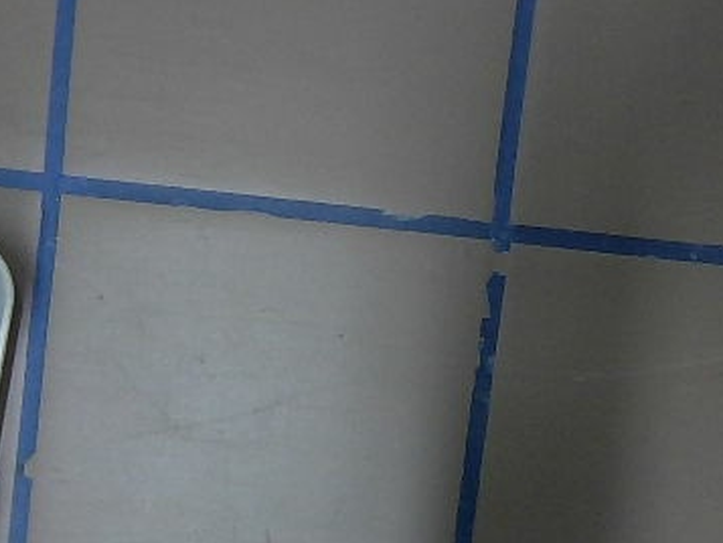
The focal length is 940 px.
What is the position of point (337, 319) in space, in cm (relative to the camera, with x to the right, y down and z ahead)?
(-1.3, 2.6, 50.6)

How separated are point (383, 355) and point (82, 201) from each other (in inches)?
7.12

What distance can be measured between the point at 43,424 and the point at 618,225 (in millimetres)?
328

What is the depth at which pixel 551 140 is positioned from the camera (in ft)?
1.624

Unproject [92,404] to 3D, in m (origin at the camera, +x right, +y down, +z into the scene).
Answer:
(-0.145, 0.072, 0.513)

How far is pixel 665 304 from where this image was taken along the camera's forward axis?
19.73 inches

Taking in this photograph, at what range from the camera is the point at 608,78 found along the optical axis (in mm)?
491

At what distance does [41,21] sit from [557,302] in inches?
12.25

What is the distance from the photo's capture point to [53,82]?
0.498 metres

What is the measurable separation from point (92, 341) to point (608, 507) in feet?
0.965

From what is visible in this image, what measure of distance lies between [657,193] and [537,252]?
71 mm

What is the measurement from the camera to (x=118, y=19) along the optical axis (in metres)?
0.495

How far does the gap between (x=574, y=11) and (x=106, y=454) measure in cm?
34.5

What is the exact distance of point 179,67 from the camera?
49.6 cm

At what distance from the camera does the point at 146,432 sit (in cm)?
51.4

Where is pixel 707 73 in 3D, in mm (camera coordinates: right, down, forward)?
(183, -104, 490)

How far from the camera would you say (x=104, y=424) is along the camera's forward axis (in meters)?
0.514

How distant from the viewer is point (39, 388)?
513 millimetres
